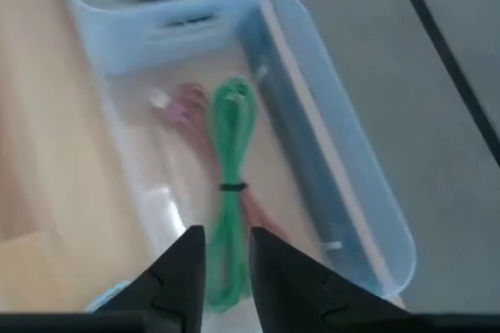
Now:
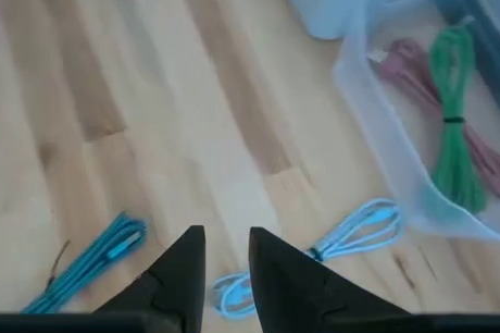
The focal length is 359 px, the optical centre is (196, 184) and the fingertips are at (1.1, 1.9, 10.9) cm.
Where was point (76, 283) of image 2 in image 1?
out of view
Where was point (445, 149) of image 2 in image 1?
[220, 220]
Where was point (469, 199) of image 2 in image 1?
[231, 295]
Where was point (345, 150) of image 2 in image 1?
[107, 212]
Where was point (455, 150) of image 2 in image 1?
[230, 223]
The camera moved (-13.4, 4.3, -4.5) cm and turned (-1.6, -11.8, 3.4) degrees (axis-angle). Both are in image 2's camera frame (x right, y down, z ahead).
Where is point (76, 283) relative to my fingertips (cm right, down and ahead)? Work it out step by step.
Match in image 1: out of view, so can't triangulate
Estimated depth ~ 27.6 cm
Right of the camera = (x - centre x) * depth / focal length = (76 - 196) * 27.6 / 359 = -9.2 cm
Down from the camera = (y - centre y) * depth / focal length = (283 - 184) * 27.6 / 359 = 7.6 cm
Offset = (right, down, depth) - fingertips = (-9.2, 7.6, 27.6) - (1.1, 1.9, 10.9) = (-10.3, 5.7, 16.7) cm
Between the fingers? no
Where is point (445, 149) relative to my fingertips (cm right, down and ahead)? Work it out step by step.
Match in image 1: (220, 220)
Lens distortion: small
Without the rotation = (220, 220) rotated by (1.6, 11.8, -3.4) degrees = (298, 207)
Parallax in x = 298 - 445 = -147 px
Pixels from centre = 298 - 196 = 102 px
Depth = (focal length * move right - pixels from centre * move ahead) / parallax = (359 * (-13.4) - 102 * (-4.5)) / (-147) = (-4810.6 - (-459)) / (-147) = -4351.6 / (-147) = 29.6 cm
Right of the camera ~ 20.7 cm
Down from the camera ~ -2.9 cm
Offset = (right, down, depth) - fingertips = (20.7, -2.9, 29.6) - (1.1, 1.9, 10.9) = (19.6, -4.8, 18.7) cm
Between the fingers? no
